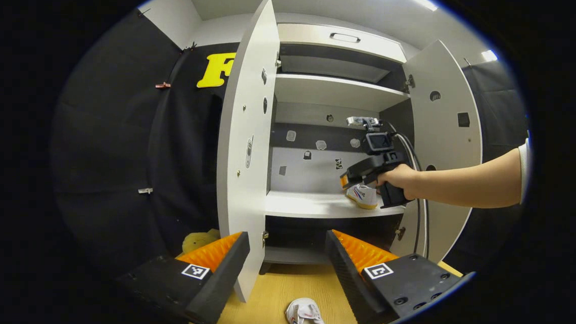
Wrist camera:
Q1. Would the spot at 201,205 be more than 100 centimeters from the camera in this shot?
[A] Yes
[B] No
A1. [B]

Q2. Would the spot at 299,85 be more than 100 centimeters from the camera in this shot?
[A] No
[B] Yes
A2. [A]

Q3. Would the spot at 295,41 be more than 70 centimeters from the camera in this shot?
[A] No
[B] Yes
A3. [A]

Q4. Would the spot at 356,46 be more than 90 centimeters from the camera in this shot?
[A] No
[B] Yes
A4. [A]

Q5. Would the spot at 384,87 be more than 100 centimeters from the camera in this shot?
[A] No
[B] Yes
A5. [A]

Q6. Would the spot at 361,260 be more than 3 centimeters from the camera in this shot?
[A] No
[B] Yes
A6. [B]

